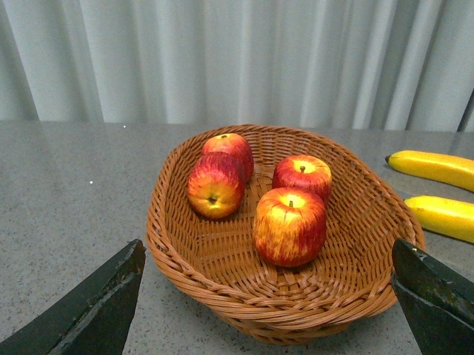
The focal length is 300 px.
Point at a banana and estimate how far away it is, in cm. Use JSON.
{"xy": [453, 170], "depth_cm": 43.1}
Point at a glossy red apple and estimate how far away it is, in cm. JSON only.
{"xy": [231, 143], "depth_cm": 36.8}
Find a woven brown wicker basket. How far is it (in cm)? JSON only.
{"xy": [277, 305], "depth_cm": 17.5}
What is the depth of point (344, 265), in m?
0.279
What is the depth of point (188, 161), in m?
0.386
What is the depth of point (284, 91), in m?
0.654
